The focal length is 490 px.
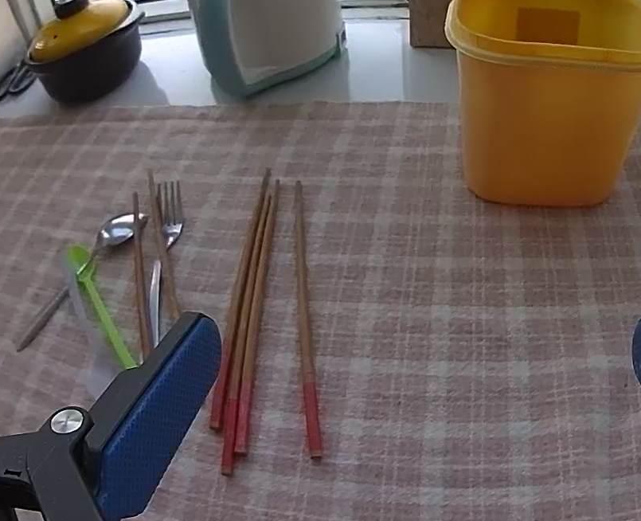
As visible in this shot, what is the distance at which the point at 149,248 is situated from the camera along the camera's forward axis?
38.3 centimetres

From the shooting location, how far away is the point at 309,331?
0.313m

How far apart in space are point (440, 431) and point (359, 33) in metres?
0.470

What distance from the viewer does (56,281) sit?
37.8cm

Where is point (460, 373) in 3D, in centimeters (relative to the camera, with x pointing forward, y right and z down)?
(27.8, 8.0, 6.9)

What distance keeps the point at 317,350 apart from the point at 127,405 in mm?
225

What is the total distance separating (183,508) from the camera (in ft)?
0.839

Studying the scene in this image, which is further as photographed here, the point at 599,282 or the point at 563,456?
the point at 599,282

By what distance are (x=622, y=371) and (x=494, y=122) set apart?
0.178 m

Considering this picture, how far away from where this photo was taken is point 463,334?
0.292m

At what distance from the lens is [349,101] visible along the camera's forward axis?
1.505 ft

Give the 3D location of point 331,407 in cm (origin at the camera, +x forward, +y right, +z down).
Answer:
(28.2, 0.4, 8.7)

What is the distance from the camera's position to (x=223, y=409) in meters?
0.289

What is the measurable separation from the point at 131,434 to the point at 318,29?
475 mm

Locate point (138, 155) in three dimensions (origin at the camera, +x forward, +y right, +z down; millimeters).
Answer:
(461, -185, -96)

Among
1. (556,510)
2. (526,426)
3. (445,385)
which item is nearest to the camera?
(556,510)

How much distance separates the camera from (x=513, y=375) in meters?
0.268

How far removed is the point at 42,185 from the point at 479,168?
17.18 inches

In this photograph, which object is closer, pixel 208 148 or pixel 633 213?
pixel 633 213

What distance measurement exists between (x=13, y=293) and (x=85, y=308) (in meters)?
0.092

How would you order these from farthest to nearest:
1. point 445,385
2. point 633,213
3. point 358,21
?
point 358,21 → point 633,213 → point 445,385

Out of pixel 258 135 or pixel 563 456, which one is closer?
pixel 563 456

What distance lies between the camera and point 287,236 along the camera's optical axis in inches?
14.44
